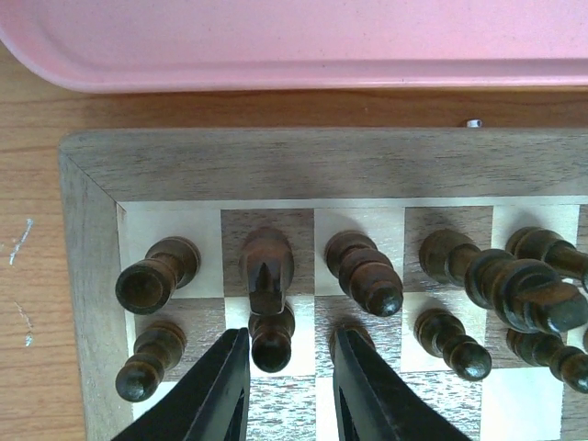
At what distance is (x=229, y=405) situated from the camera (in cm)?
7.1

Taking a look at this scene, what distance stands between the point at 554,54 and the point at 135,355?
0.595 feet

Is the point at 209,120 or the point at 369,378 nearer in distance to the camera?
the point at 369,378

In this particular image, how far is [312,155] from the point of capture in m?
0.116

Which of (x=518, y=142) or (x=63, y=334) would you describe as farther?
(x=63, y=334)

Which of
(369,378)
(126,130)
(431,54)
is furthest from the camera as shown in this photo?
(431,54)

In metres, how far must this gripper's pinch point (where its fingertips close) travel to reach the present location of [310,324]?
0.029

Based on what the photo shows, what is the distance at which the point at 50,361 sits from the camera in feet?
0.484

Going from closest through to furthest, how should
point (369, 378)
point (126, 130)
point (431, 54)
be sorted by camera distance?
point (369, 378) < point (126, 130) < point (431, 54)

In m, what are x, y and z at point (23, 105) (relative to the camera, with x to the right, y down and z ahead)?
(-0.100, -0.044, 0.134)

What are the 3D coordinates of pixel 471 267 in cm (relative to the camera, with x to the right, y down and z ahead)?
(4.7, 1.2, 9.2)

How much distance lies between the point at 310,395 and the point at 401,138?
0.094 metres

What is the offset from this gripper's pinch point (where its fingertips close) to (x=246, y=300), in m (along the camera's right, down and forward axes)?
(-0.016, -0.008, 0.027)

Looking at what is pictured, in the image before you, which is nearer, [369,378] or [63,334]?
[369,378]

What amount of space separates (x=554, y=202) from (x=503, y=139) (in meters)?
0.029

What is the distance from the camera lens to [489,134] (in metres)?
0.118

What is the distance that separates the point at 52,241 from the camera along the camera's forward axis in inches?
5.55

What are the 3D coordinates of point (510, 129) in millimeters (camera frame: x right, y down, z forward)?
(73, -31, 119)

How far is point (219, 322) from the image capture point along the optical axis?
122 millimetres

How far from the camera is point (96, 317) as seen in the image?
0.120m

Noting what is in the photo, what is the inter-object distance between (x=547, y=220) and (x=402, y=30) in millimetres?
86

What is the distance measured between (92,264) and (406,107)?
127mm

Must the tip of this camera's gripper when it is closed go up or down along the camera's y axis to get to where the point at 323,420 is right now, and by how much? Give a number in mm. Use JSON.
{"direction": "down", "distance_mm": 37}

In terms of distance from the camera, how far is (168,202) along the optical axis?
116 mm

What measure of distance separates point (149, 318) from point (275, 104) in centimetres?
9.0

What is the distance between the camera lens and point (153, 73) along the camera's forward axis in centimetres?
12.9

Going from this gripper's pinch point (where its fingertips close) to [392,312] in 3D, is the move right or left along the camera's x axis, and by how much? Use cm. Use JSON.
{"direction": "right", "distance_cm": 2.2}
